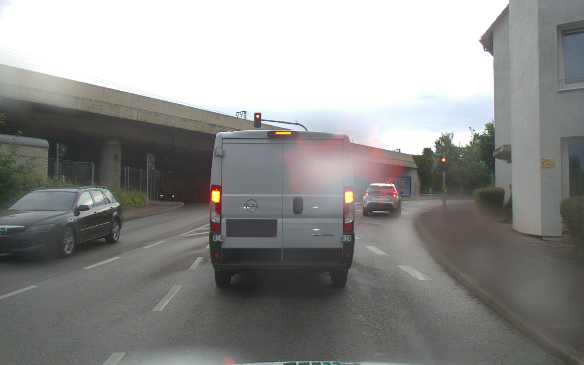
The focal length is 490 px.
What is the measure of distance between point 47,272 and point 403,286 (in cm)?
613

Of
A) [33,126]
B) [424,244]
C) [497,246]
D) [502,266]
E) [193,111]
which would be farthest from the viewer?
[193,111]

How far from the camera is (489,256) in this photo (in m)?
9.74

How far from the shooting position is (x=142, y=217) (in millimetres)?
23158

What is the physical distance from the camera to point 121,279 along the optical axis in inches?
312

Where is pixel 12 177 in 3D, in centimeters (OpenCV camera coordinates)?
(-1021, -6, 1762)

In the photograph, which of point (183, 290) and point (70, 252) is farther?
point (70, 252)

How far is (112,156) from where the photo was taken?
122ft

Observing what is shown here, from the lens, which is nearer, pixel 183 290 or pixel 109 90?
pixel 183 290

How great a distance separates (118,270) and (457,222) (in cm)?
1264

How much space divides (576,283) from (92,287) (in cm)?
708

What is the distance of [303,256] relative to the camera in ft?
21.9

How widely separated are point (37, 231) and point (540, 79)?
1251cm

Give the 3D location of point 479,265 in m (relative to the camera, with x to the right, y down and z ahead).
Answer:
(3.26, 1.47, 8.79)

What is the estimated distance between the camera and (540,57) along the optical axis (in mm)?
12744

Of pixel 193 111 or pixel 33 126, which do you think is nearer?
pixel 33 126

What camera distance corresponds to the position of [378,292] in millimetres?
6923

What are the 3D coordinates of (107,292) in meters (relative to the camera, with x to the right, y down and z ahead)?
(-2.72, 1.55, 7.05)

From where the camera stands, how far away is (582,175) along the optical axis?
50.9ft

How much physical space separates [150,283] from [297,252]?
2521 mm

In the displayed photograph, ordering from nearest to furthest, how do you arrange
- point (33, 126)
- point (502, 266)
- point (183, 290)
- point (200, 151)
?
point (183, 290) → point (502, 266) → point (33, 126) → point (200, 151)

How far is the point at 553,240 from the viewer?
39.6 feet

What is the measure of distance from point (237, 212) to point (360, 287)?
1.96 metres
